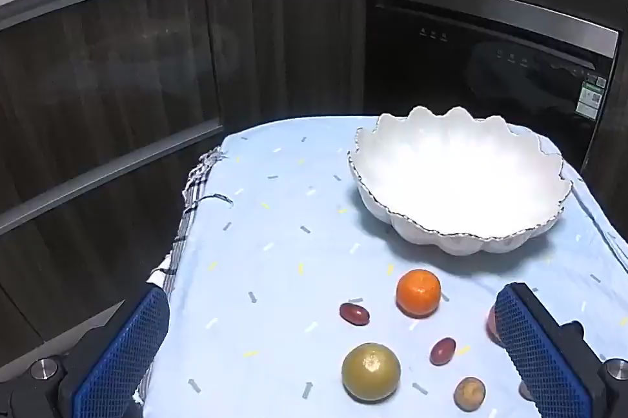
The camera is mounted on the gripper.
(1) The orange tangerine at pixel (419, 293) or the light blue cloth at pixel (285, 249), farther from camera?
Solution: The light blue cloth
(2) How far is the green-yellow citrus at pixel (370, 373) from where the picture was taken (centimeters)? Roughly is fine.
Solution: 27 cm
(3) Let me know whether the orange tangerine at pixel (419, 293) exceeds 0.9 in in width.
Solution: Yep
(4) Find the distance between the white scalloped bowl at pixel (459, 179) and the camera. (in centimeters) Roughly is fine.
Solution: 54 cm
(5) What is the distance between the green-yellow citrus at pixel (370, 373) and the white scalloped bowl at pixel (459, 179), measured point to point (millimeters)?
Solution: 339 mm
